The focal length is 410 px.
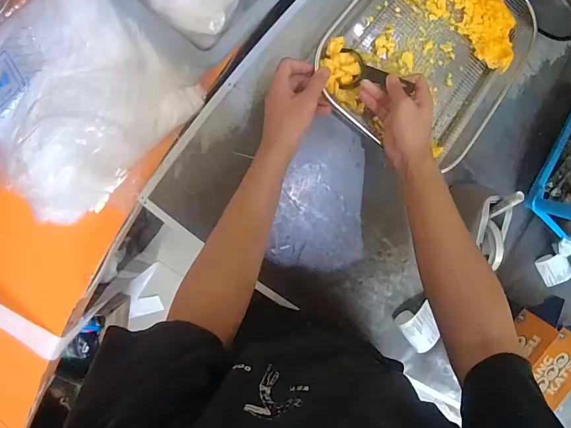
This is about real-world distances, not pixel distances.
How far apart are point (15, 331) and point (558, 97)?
1119 millimetres

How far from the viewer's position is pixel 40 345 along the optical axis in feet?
2.03

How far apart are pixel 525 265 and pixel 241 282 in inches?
22.74

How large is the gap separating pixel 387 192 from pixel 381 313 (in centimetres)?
20.7

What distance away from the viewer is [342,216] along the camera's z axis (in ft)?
2.06

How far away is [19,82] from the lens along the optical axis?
1.628ft

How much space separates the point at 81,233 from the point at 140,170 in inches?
5.92

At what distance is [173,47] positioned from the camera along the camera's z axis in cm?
55.1

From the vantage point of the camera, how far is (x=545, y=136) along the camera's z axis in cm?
65.3

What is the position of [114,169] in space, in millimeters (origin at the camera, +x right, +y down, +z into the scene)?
(-262, -61, 581)

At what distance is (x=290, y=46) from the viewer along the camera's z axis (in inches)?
22.38

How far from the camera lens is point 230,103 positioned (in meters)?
0.57

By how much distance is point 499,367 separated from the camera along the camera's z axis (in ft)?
1.14

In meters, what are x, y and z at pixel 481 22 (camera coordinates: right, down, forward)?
(0.329, -0.316, 0.569)

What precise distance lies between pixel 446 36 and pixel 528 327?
0.52 m

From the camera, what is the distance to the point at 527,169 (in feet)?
2.15

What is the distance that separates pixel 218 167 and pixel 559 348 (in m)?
0.72

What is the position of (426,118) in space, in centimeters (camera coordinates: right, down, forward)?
(17.9, -11.9, 48.4)
